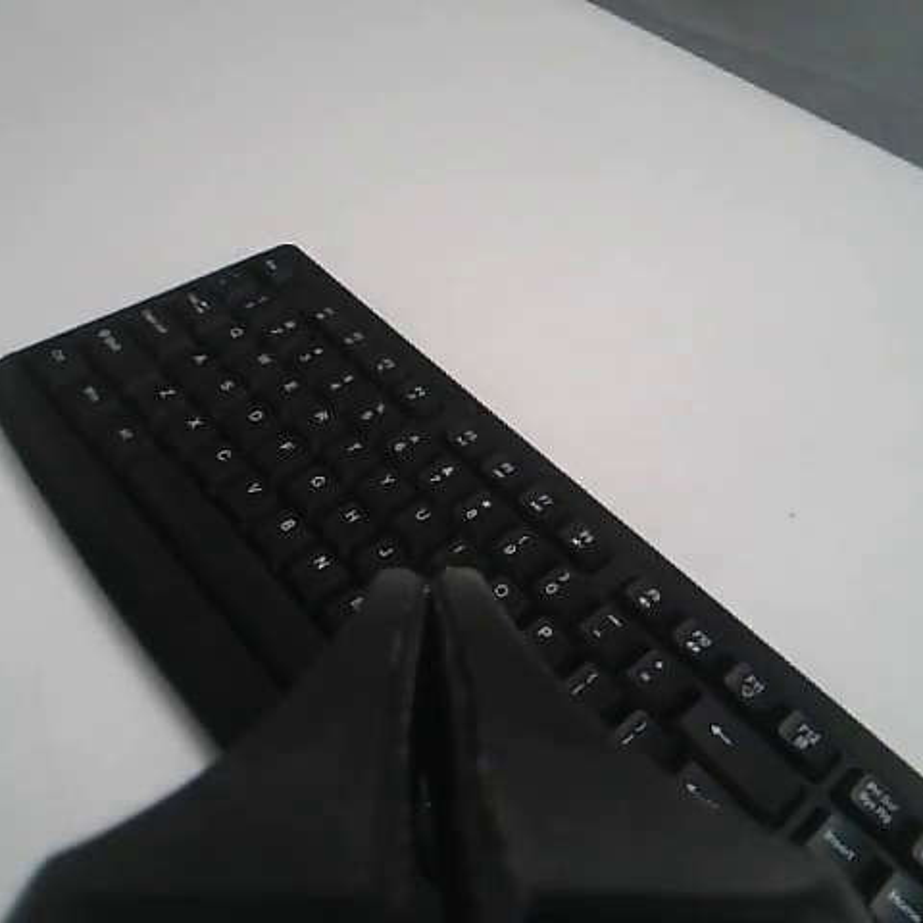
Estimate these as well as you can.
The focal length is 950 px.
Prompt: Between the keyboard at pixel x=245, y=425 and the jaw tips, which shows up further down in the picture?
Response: the jaw tips

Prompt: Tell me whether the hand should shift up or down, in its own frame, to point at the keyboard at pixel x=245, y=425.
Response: down

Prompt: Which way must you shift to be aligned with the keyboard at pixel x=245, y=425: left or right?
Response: left

